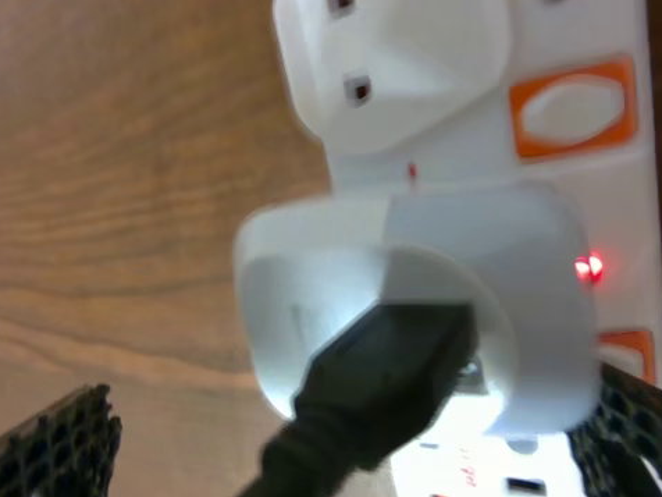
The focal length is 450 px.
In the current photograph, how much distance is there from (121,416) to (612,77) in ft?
0.83

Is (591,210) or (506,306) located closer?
(506,306)

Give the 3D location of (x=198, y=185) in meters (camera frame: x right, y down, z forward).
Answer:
(-0.049, -0.023, 0.163)

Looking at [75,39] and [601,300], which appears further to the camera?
[75,39]

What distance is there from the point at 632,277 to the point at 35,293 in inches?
10.47

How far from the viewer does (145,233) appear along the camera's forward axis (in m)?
0.18

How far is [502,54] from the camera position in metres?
0.08

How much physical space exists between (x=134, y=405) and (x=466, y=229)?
214 mm

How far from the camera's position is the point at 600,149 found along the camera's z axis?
0.284ft

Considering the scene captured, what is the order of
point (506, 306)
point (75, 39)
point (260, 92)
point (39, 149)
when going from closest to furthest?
point (506, 306) < point (260, 92) < point (75, 39) < point (39, 149)

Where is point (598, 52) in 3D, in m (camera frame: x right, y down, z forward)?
(0.048, -0.036, 0.082)

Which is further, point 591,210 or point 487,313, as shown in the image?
point 591,210

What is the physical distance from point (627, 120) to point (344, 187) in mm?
58

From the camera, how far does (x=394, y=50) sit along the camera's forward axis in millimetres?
92

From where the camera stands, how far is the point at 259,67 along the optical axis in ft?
0.45

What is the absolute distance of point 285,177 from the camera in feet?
0.48

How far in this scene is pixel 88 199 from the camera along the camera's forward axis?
19.4 centimetres

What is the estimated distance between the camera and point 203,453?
8.29 inches

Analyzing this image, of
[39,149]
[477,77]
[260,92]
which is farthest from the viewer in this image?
[39,149]

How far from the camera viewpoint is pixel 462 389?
7.4 cm

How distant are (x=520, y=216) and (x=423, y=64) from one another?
0.04 m

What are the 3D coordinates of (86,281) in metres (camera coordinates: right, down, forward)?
(-0.118, 0.016, 0.214)

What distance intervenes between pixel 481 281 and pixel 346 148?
50 mm
